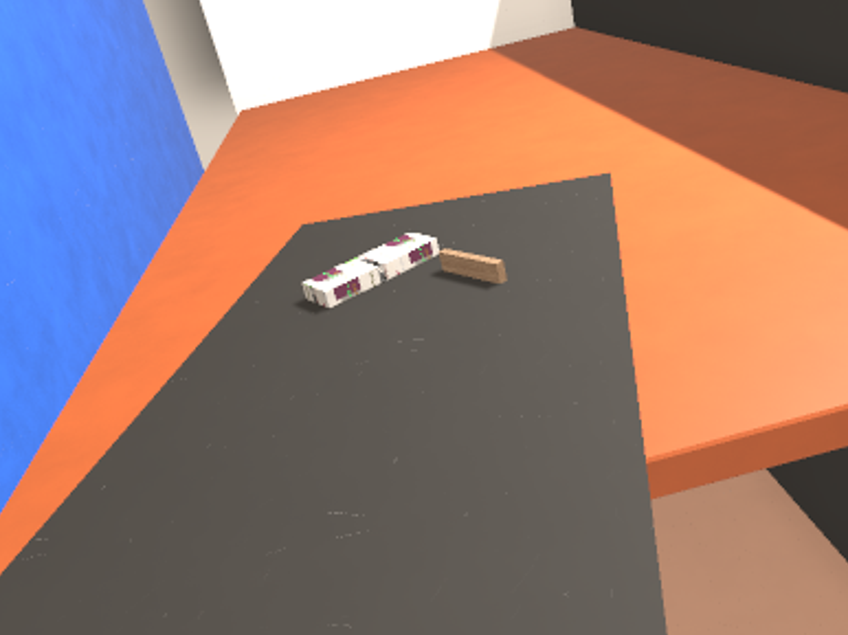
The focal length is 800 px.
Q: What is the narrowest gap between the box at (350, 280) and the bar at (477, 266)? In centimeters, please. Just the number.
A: 4
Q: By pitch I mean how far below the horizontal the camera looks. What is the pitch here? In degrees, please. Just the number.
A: 24
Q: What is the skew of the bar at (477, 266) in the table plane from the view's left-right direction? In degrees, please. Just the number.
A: 50
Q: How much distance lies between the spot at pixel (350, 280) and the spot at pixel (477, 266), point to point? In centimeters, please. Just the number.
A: 12
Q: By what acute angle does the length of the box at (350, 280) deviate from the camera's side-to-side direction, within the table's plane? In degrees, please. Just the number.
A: 37
